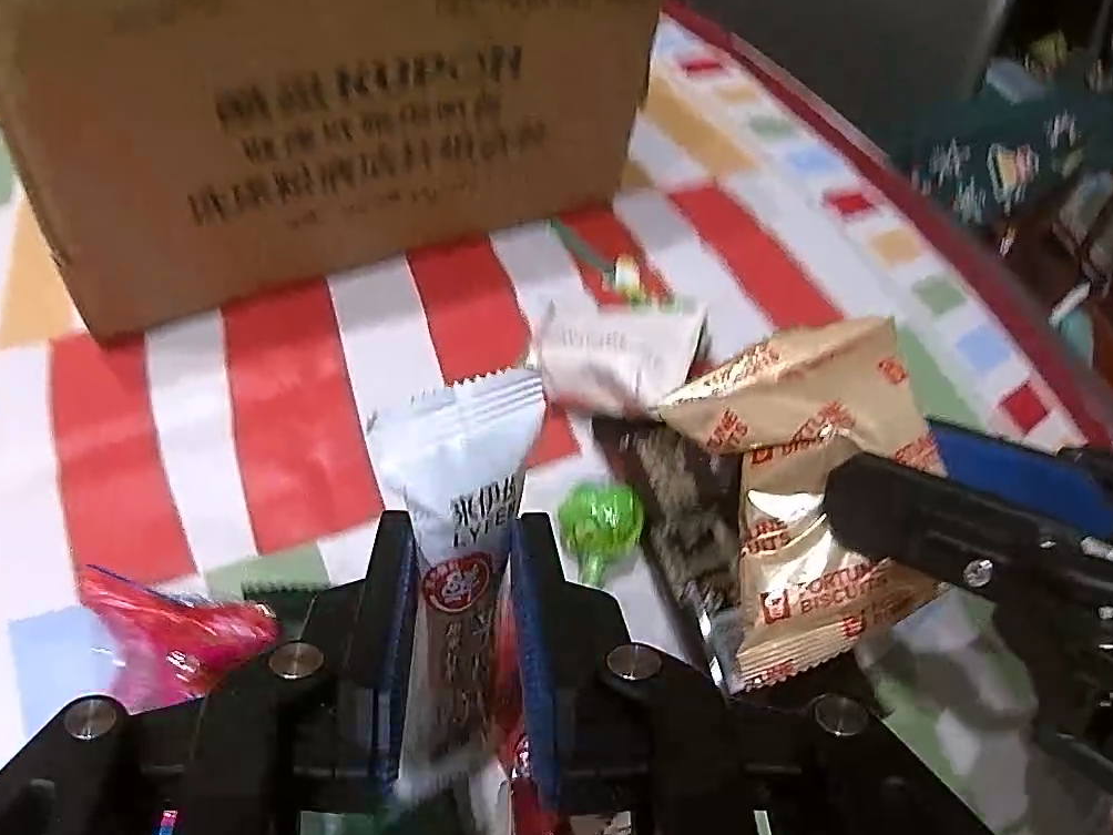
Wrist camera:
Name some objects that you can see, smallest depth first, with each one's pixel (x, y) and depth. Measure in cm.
1. red snack packet: [171, 650]; 14.9 cm
2. green lollipop: [600, 522]; 19.0 cm
3. black snack packet: [690, 496]; 19.9 cm

